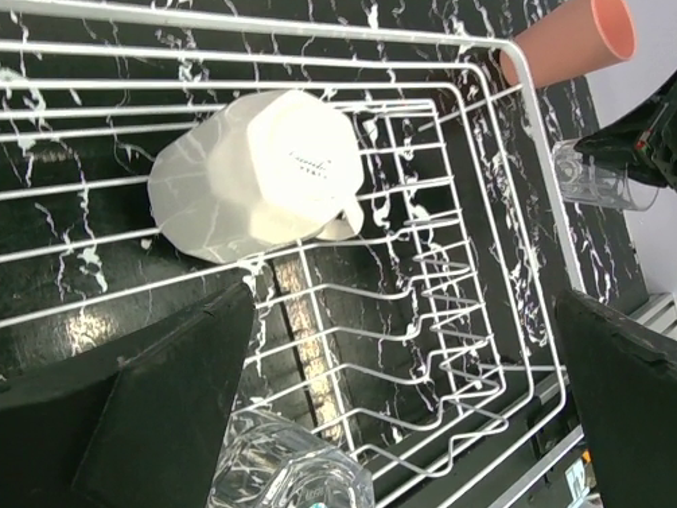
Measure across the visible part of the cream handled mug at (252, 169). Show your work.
Physical size ≈ 7.3 cm
Edge pixels: (239, 99), (269, 250)
Apparent size = √((269 - 239)² + (250 - 99)²) = 154 px
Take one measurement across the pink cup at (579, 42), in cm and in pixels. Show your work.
Physical size ≈ 7.4 cm
Edge pixels: (563, 3), (591, 70)
Apparent size = √((591 - 563)² + (70 - 3)²) = 73 px
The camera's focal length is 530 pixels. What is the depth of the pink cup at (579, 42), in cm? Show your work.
Depth = focal length × physical size / apparent size = 530 × 7.4 / 73 = 53.7 cm
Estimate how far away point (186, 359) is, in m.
0.10
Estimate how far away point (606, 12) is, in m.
0.55
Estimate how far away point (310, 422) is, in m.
0.37
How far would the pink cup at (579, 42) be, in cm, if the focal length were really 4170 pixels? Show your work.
Depth = focal length × physical size / apparent size = 4170 × 7.4 / 73 = 422.7 cm
